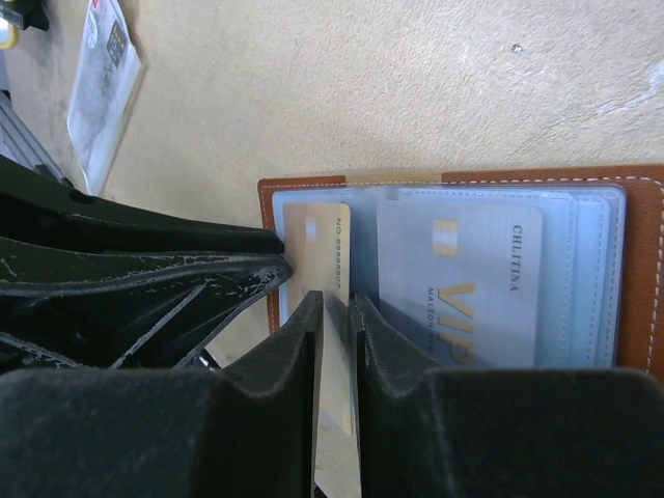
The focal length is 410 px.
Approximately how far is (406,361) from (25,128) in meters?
0.646

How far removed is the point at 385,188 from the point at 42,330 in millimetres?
123

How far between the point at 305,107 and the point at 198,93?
0.284ft

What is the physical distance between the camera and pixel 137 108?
0.277m

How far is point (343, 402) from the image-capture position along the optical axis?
0.160m

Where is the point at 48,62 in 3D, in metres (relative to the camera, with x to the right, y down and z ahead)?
(-0.285, -0.188, 0.395)

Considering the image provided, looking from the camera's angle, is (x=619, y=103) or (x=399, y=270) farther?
(x=399, y=270)

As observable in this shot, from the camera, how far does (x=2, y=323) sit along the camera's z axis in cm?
12.1

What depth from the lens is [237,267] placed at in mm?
158

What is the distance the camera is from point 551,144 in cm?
10.7

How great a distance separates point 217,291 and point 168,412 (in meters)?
0.135

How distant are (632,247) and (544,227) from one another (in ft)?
0.066

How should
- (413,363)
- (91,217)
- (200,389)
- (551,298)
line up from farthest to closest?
1. (91,217)
2. (551,298)
3. (413,363)
4. (200,389)

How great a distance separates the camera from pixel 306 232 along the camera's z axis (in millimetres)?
163

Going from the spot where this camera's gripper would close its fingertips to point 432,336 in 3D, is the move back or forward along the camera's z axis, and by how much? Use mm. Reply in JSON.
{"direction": "back", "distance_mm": 18}

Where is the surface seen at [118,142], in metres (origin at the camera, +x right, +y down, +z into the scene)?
(-0.170, -0.087, 0.313)

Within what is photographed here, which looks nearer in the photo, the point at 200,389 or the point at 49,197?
the point at 200,389

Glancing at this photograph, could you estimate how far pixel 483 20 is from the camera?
4.41 inches

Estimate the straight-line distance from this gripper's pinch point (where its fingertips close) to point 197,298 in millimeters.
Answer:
56

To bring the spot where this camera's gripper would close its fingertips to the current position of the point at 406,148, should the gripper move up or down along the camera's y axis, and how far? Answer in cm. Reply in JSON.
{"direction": "up", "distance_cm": 5.2}

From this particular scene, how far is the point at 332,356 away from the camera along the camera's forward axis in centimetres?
16.1

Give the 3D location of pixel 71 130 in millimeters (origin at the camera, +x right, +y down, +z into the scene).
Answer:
(-249, -116, 374)

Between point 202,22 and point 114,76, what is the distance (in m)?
0.113

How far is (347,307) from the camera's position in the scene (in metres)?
0.147

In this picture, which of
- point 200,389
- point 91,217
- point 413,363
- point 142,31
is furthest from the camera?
point 142,31

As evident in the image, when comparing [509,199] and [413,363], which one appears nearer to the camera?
[413,363]

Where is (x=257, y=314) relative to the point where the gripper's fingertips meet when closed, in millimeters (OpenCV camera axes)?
(-44, 18, 78)
